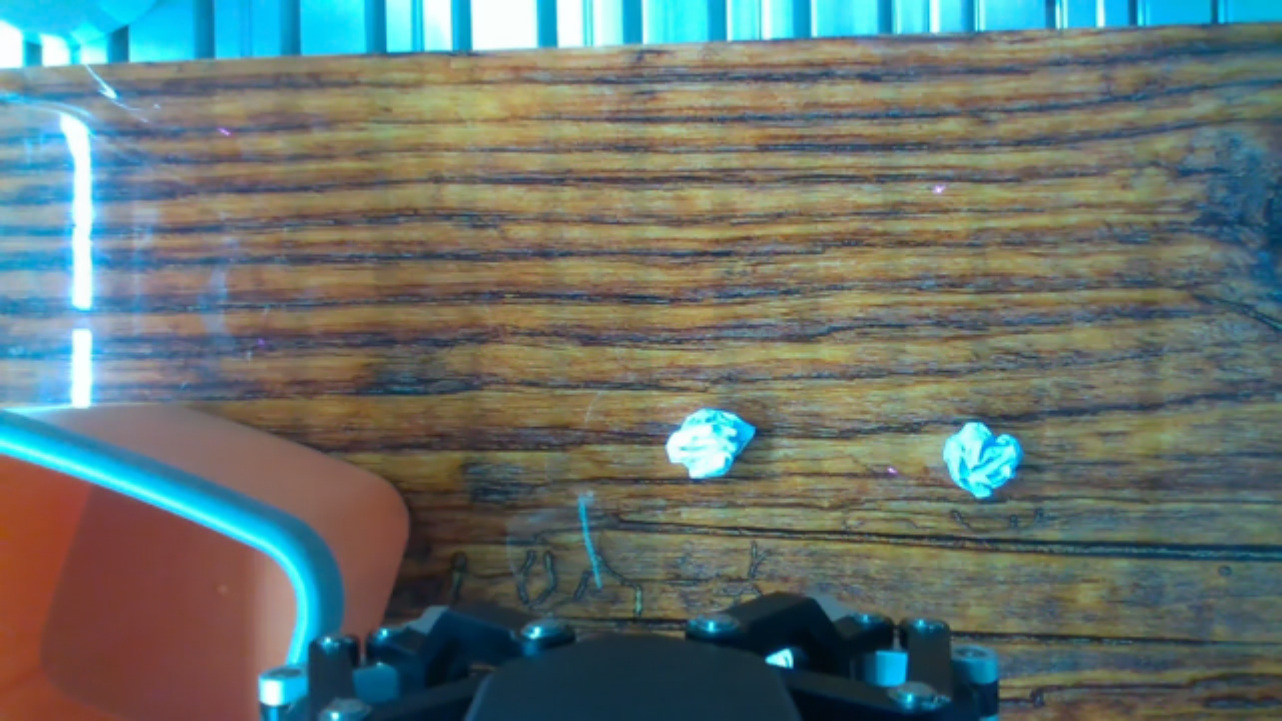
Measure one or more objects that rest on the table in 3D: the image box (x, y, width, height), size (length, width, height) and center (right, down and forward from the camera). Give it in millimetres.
crumpled white paper ball: [665, 409, 90, 70]; [34, 28, 22]; [31, 36, 411] mm

